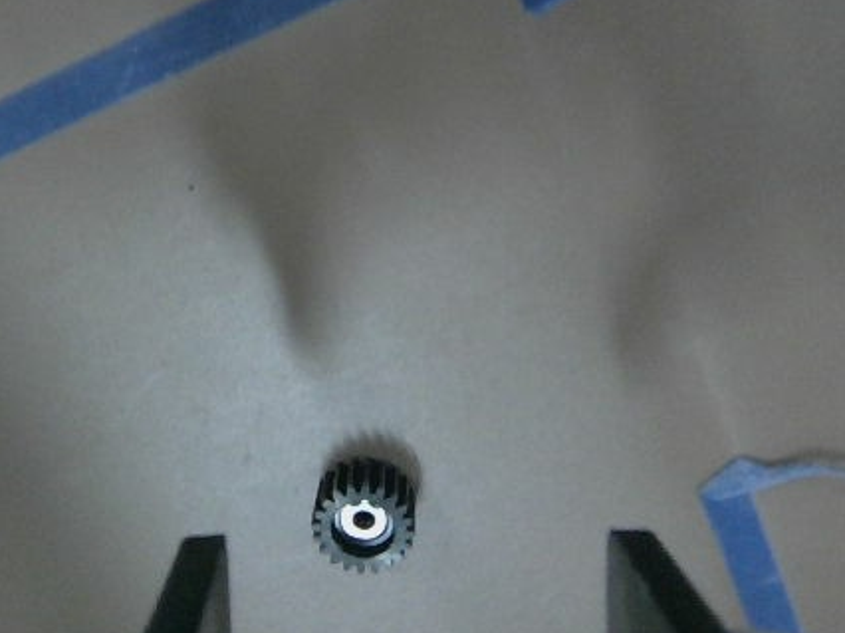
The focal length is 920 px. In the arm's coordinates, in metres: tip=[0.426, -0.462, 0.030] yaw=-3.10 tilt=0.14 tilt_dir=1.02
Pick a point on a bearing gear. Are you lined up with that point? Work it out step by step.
Bearing gear: at (363, 512)
Spot straight below the gripper: (416, 472)
Error right in the image ≈ -0.011 m
Error up in the image ≈ -0.007 m
Image right, in the arm's axes = (cos(yaw), sin(yaw)) = (cos(-3.10), sin(-3.10)) = (-0.999, -0.042)
Image up, in the arm's axes = (-sin(yaw), cos(yaw)) = (0.042, -0.999)
Move = error right × image right + error up × image up = -0.011 × (-0.999, -0.042) + (-0.007) × (0.042, -0.999) = (0.011, 0.007) m
Goal = tip + move = (0.426, -0.462) + (0.011, 0.007) = (0.437, -0.455) m
Length of the move = √(0.011² + 0.007²) = 0.013 m
Lined up (within 0.02 m)? 0.013 < 0.02, so yes
